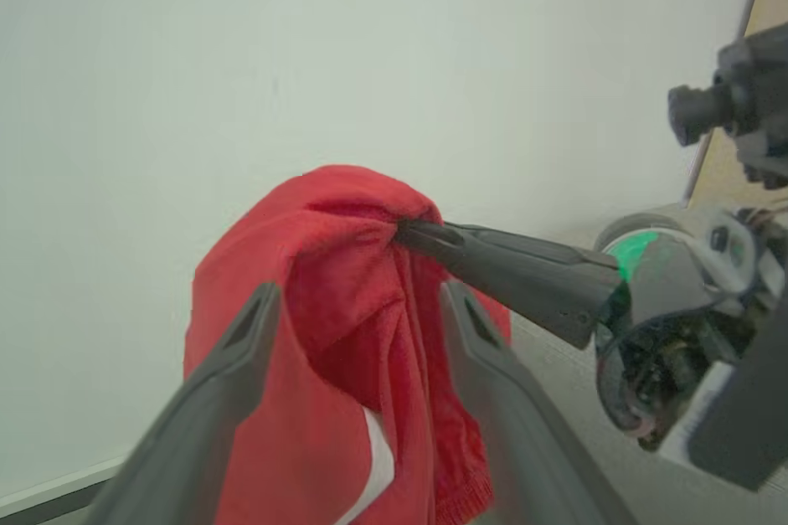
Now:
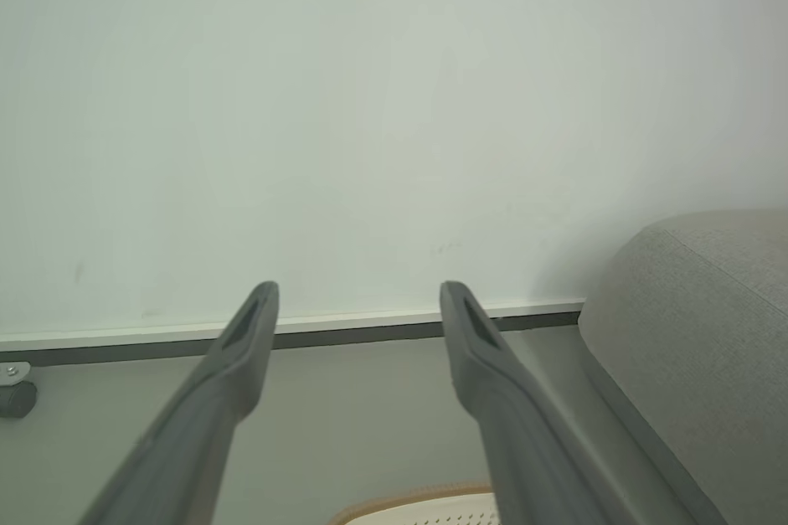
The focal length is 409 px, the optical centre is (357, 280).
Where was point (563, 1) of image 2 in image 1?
[312, 116]
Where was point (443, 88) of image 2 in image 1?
[219, 200]
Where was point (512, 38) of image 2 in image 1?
[275, 150]
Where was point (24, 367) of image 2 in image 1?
out of view
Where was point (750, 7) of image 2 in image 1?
[466, 105]
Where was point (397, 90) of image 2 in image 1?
[171, 208]
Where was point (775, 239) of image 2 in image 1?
hidden
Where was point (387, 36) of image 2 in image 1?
[148, 160]
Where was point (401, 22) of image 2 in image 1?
[160, 146]
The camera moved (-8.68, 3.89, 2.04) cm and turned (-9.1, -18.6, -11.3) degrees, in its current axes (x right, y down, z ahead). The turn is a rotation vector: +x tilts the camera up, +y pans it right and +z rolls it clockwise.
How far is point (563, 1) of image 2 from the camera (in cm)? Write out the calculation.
Same point in image 1: (312, 116)
Lens distortion: too large to triangulate
Depth by eye ≈ 49.7 cm
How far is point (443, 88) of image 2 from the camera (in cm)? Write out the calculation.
Same point in image 1: (219, 200)
Lens distortion: small
Corrected for the turn = (219, 200) rotated by (9.1, 18.6, 11.3) degrees = (377, 122)
Shift in x = 377 − 443 = -66 px
Pixels from centre = 377 − 357 = 20 px
Depth = (focal length × move right − pixels from centre × move ahead) / shift = (409 × (-8.68) − 20 × 2.04) / (-66) = (-3550.12 − 40.8) / (-66) = -3590.92 / (-66) = 54.4 cm
